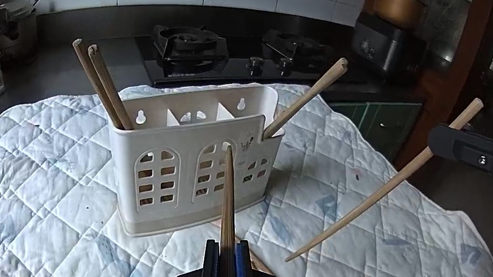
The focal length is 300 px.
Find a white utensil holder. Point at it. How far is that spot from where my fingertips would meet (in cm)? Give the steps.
Where the fingertips would meet: at (227, 251), depth ≈ 13.1 cm
White utensil holder: at (169, 161), depth ≈ 27.6 cm
Forward = object depth - fingertip depth = 27.6 - 13.1 = 14.5 cm
Right of the fingertips ≈ -5.4 cm
Down from the fingertips ≈ -4.6 cm
Total distance = sqrt(forward^2 + right^2 + down^2) = sqrt(14.5^2 + (-5.4)^2 + (-4.6)^2) = 16.1 cm
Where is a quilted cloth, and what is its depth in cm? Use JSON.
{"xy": [53, 259], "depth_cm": 28.1}
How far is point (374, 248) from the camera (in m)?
0.365
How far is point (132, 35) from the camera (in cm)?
96.8
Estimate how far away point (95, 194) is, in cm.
36.3
